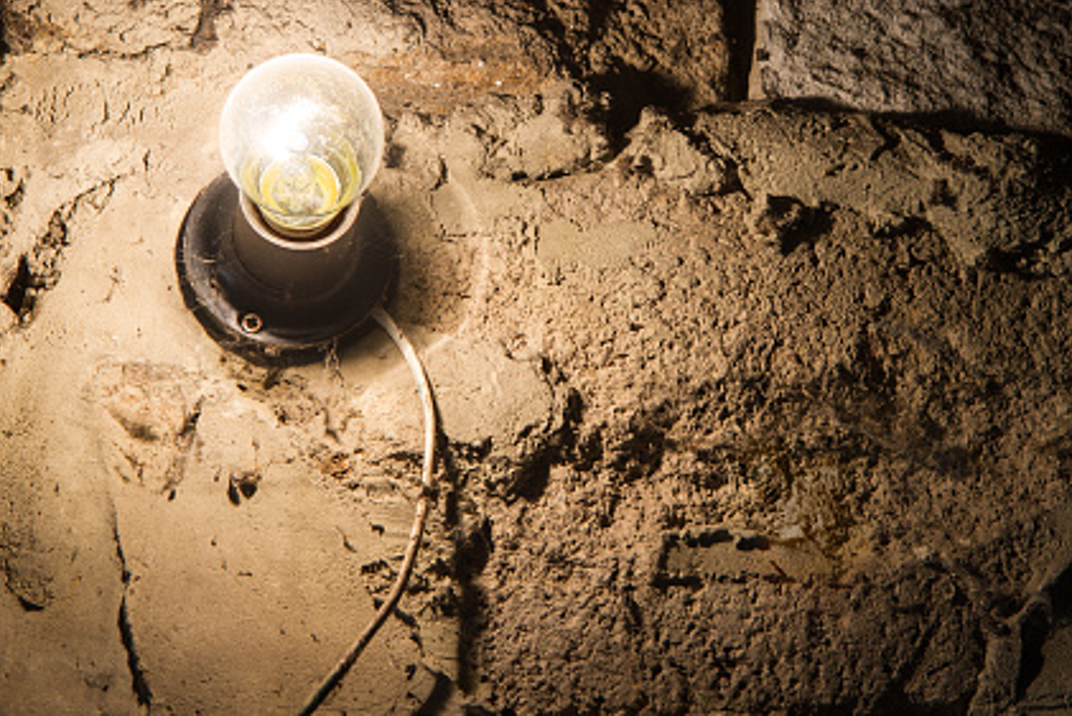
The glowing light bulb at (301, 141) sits forty-two centimetres from the camera.
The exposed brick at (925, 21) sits forty-seven centimetres from the camera.
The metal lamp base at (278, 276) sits forty-three centimetres from the camera.
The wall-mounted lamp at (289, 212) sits forty-one centimetres from the camera.
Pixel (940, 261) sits forty-three centimetres from the camera.
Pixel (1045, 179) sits forty-two centimetres from the camera.
